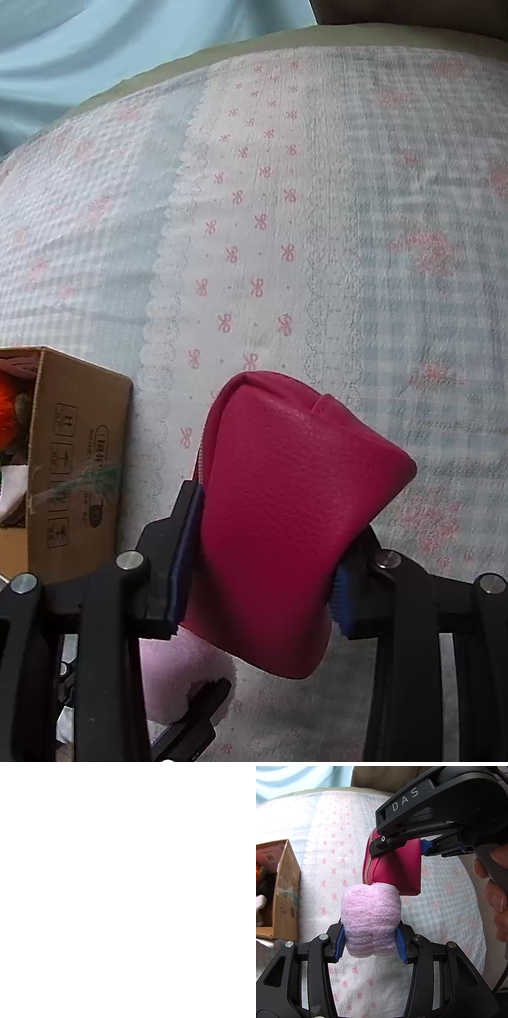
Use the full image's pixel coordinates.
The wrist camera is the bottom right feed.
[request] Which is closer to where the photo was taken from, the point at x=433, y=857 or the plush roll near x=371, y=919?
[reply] The plush roll near x=371, y=919.
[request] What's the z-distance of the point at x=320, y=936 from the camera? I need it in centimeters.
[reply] ~7.4 centimeters.
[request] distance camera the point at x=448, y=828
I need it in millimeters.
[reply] ~67 millimeters.
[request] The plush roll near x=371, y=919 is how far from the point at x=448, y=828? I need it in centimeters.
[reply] ~8.8 centimeters.
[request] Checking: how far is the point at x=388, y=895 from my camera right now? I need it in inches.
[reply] ~3.8 inches.
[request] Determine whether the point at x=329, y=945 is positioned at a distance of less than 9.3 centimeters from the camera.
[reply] Yes.
